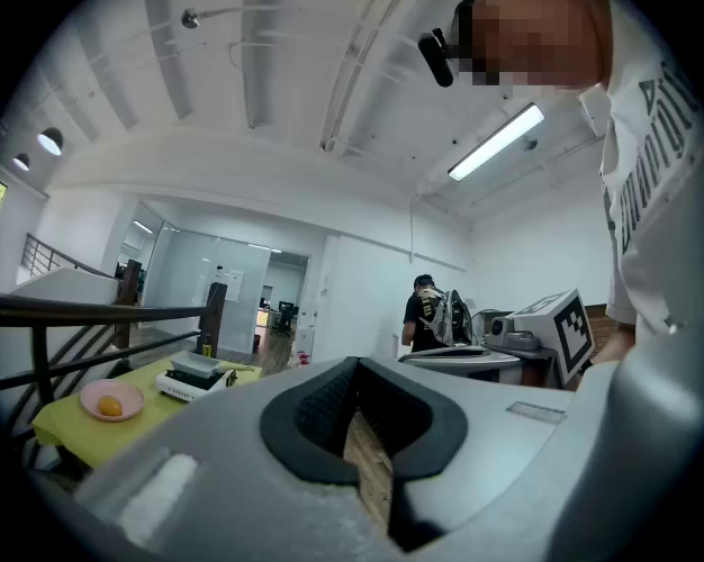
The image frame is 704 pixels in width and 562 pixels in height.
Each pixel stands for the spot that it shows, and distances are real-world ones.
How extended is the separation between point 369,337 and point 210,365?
1.676 metres

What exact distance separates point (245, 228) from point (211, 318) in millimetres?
2745

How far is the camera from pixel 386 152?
6.904 ft

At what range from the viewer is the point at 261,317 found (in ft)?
19.318

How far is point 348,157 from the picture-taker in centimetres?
221.9

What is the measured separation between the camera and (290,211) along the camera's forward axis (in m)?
1.902

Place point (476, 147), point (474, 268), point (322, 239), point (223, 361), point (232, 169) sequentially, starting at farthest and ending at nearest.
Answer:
point (322, 239) → point (474, 268) → point (232, 169) → point (476, 147) → point (223, 361)

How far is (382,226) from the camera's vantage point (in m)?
2.270

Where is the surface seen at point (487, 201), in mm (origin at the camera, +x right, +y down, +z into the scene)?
(2376, -1384, 2347)

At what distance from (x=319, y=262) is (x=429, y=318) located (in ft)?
10.106

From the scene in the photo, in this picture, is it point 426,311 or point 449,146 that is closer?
point 426,311

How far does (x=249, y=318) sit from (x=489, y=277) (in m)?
4.788

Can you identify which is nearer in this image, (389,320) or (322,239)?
(389,320)

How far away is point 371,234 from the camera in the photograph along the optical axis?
219.3 centimetres

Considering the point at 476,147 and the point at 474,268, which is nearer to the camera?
the point at 476,147

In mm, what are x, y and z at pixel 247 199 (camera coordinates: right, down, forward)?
(-1259, -981, 1754)

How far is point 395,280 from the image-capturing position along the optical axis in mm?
2265

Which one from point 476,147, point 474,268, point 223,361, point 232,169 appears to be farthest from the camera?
point 474,268

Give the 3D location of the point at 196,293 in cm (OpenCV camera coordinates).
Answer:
(-345.9, 30.5, 302.2)

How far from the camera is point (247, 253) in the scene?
3532 mm

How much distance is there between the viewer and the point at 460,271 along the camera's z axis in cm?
271.4

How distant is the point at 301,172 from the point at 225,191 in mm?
1021

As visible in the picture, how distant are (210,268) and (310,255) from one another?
2350 mm
